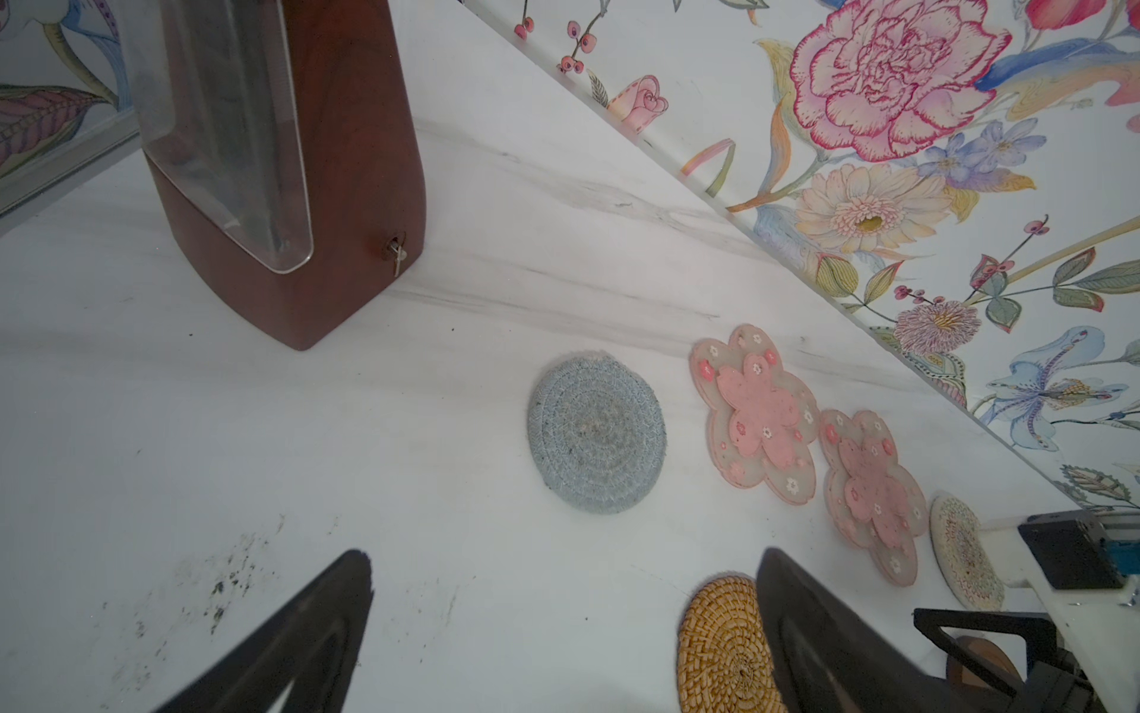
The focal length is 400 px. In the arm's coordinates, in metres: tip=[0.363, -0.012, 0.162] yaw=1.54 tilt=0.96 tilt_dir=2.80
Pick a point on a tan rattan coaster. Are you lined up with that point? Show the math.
Tan rattan coaster: at (726, 681)
Where the gripper would land if lowered straight down: (448, 557)
Error right in the image ≈ 0.185 m
Error up in the image ≈ -0.071 m
Image right, in the arm's axes = (cos(yaw), sin(yaw)) = (cos(1.54), sin(1.54)) = (0.031, 1.000)
Image up, in the arm's axes = (-sin(yaw), cos(yaw)) = (-1.000, 0.031)
Move = error right · image right + error up · image up = 0.185 · (0.031, 1.000) + (-0.071) · (-1.000, 0.031) = (0.077, 0.183) m
Goal = tip + move = (0.363, -0.012) + (0.077, 0.183) = (0.440, 0.171) m
Distance to move = √(0.077² + 0.183²) = 0.199 m
Lined up (within 0.02 m)? 0.199 ≥ 0.02, so no
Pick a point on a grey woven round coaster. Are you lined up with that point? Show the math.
Grey woven round coaster: at (595, 424)
Where the gripper would land if lowered straight down: (448, 557)
Error right in the image ≈ 0.092 m
Error up in the image ≈ 0.078 m
Image right, in the arm's axes = (cos(yaw), sin(yaw)) = (cos(1.54), sin(1.54)) = (0.031, 1.000)
Image up, in the arm's axes = (-sin(yaw), cos(yaw)) = (-1.000, 0.031)
Move = error right · image right + error up · image up = 0.092 · (0.031, 1.000) + 0.078 · (-1.000, 0.031) = (-0.075, 0.094) m
Goal = tip + move = (0.363, -0.012) + (-0.075, 0.094) = (0.288, 0.082) m
Distance to move = √((-0.075)² + 0.094²) = 0.120 m
Lined up (within 0.02 m)? 0.120 ≥ 0.02, so no
